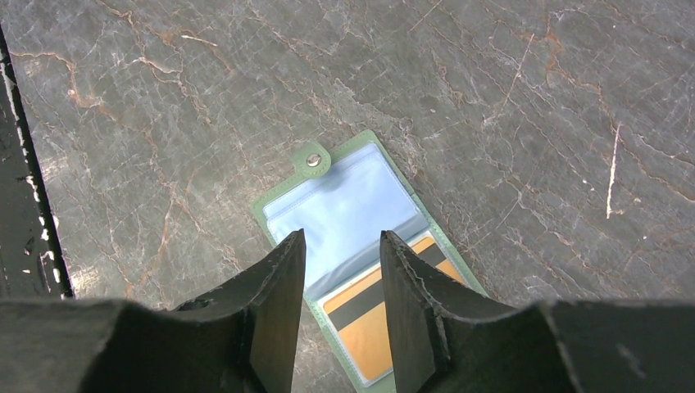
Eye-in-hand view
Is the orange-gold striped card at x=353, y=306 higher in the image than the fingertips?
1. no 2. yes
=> 1
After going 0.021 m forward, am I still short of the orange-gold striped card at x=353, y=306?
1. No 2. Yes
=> 1
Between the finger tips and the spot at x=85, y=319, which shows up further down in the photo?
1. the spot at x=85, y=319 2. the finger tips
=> 1
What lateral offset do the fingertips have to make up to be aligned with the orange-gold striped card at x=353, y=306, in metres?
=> 0.007 m to the right
